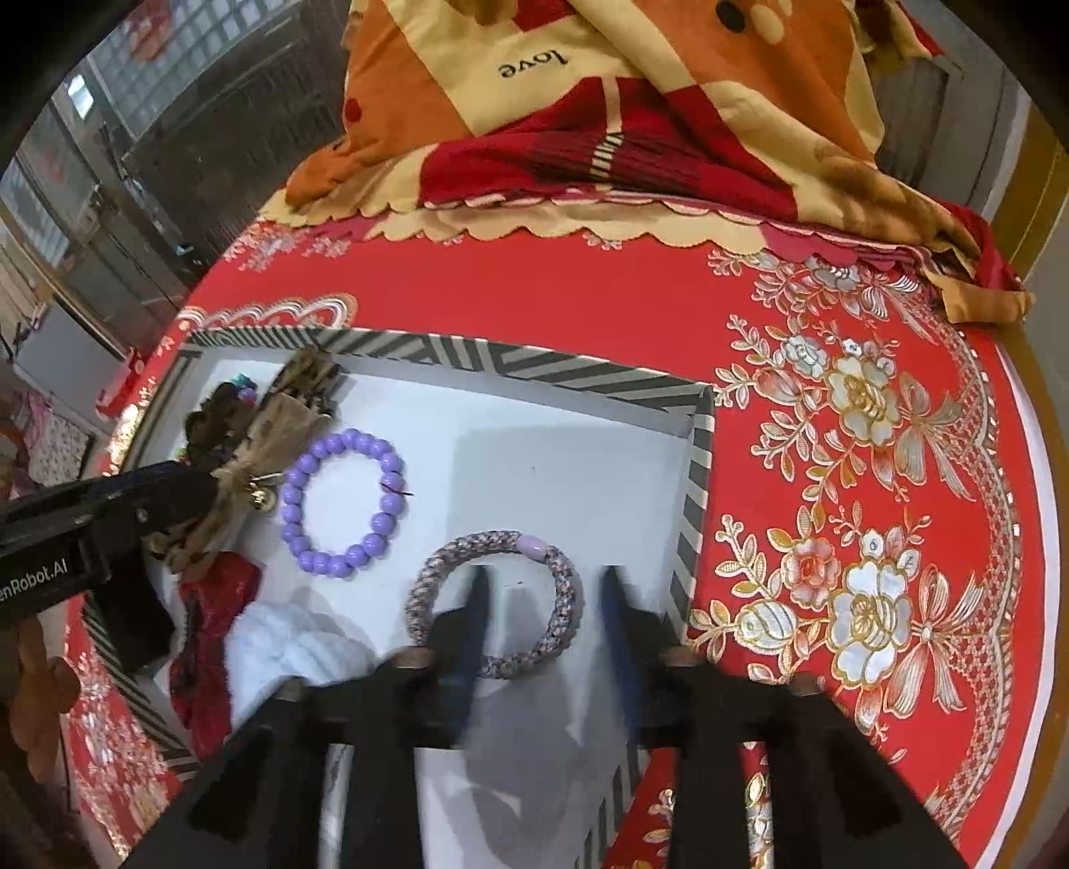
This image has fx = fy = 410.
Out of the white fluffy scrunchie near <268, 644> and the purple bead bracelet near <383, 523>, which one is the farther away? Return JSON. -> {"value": "purple bead bracelet"}
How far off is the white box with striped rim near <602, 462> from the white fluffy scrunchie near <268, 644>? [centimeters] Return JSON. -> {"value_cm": 14.3}
